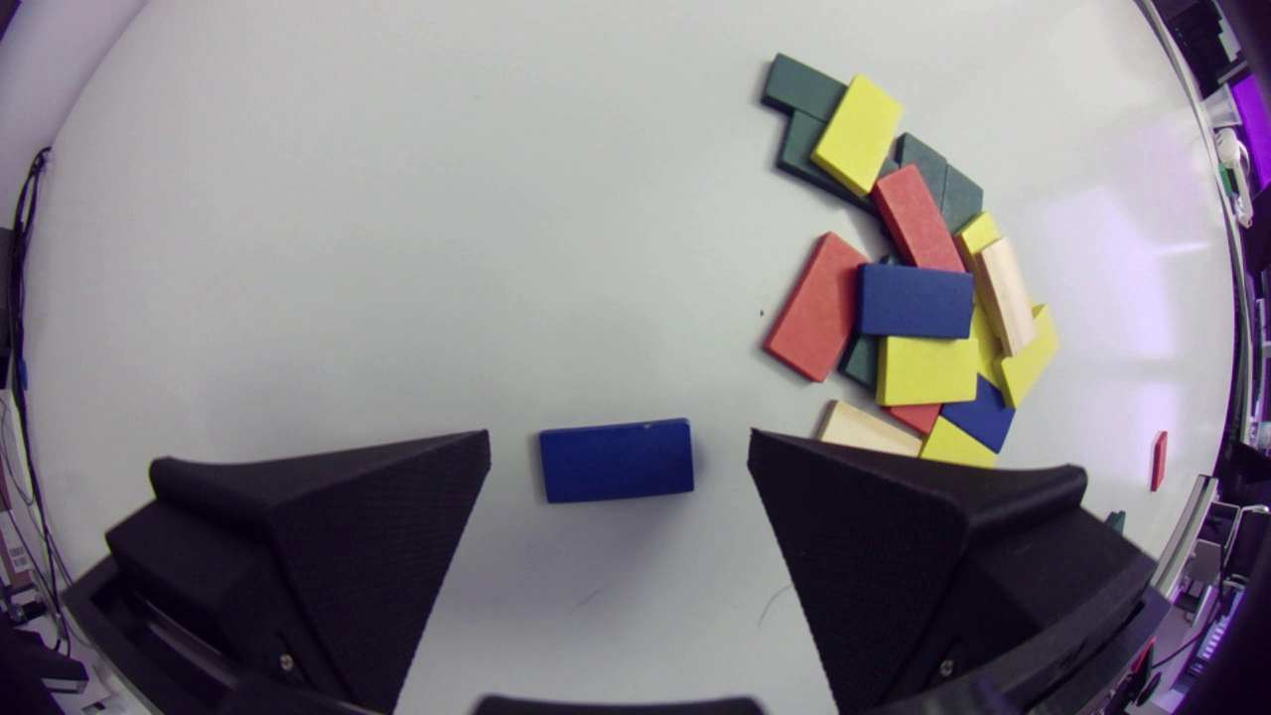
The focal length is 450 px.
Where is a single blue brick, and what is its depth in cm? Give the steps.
Location: (616, 460)
Edges: (542, 468), (692, 455)
Apparent span = sqrt((692 - 542)^2 + (468 - 455)^2) = 151 px
Physical span: about 4.2 cm
Distance = focal length * physical span / apparent span = 450 * 4.2 / 151 = 12.5 cm
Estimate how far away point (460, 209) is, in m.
0.13
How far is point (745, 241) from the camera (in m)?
0.13
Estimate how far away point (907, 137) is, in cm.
12.5
